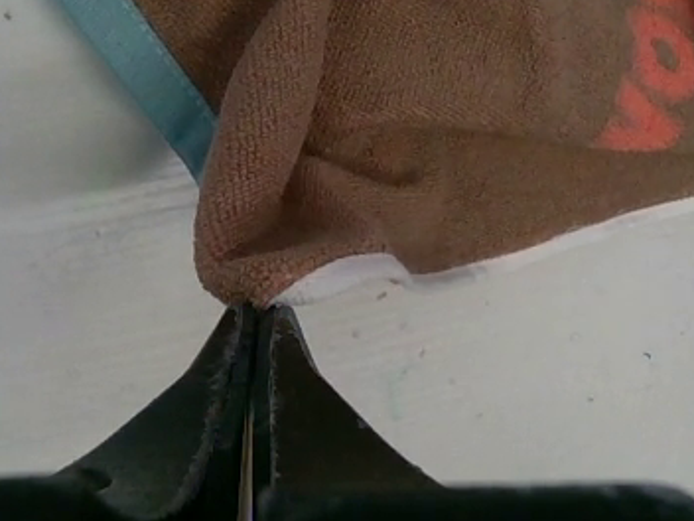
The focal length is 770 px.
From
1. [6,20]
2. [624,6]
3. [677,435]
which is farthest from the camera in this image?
[677,435]

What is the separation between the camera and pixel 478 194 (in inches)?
9.84

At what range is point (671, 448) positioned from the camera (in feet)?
1.218

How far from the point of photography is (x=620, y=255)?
0.995ft

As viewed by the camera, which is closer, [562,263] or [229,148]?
[229,148]

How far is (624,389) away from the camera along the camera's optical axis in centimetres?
33.8

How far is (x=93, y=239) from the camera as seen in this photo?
208mm

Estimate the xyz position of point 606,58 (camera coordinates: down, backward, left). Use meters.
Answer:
(-0.064, -0.241, -0.082)

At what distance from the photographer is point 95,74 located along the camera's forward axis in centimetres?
19.0

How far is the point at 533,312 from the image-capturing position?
0.295m

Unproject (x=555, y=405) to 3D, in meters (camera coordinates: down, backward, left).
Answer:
(0.058, -0.322, -0.084)

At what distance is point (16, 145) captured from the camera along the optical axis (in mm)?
189

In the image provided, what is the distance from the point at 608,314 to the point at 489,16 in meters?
0.150

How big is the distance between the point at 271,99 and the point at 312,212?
0.125 ft

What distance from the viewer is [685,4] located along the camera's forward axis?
0.253m

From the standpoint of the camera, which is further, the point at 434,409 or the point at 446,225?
the point at 434,409

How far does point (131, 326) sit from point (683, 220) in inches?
8.57

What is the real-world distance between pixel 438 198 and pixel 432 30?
5.5cm

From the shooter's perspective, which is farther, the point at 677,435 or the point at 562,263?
the point at 677,435

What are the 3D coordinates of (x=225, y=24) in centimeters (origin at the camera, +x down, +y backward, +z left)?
(-5.9, -18.7, 3.0)

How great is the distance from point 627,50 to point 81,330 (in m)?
0.190

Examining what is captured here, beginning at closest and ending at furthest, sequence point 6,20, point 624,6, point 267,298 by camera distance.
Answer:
point 267,298 < point 6,20 < point 624,6
